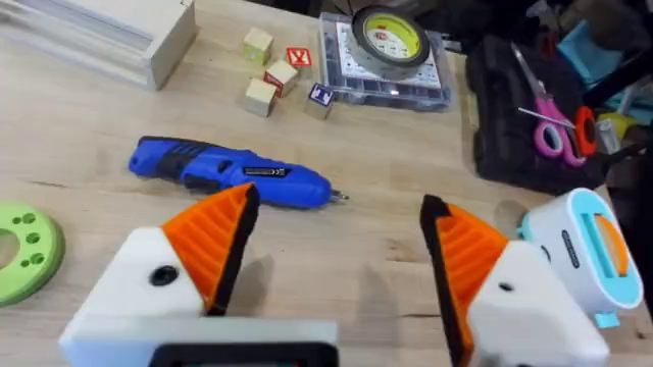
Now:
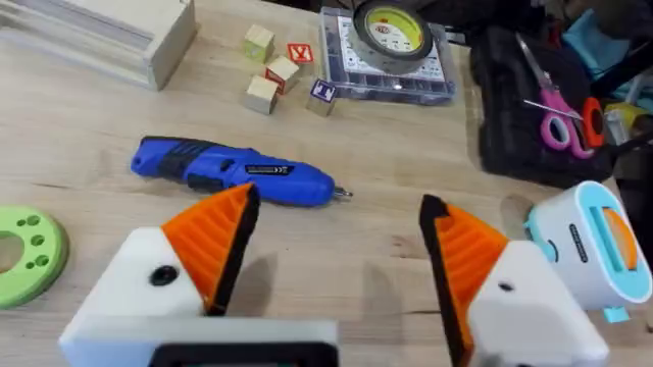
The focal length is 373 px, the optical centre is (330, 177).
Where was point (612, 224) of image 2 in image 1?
[603, 231]
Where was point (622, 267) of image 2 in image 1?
[613, 273]
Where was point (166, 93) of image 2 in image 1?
[165, 93]
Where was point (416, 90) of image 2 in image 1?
[413, 96]
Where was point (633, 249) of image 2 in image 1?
[623, 256]
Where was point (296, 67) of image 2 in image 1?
[294, 71]
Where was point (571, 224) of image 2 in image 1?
[564, 230]
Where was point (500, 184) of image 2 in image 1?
[494, 190]
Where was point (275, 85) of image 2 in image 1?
[274, 88]
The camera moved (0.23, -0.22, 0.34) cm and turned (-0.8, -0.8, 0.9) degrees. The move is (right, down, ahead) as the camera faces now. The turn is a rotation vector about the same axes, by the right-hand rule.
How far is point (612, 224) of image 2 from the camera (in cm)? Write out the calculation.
In image 1: (603, 231)
Lens distortion: small
Without the rotation = (603, 231) rotated by (0.8, 0.8, -0.9) degrees = (611, 222)
Parallax in y = 222 − 224 = -2 px, too small to triangulate
Depth by eye ≈ 40.4 cm
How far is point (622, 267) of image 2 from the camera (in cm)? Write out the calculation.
In image 1: (613, 273)
Lens distortion: small
Without the rotation = (613, 273) rotated by (0.8, 0.8, -0.9) degrees = (622, 264)
Parallax in y = 264 − 267 = -3 px, too small to triangulate
Depth by eye ≈ 38.1 cm
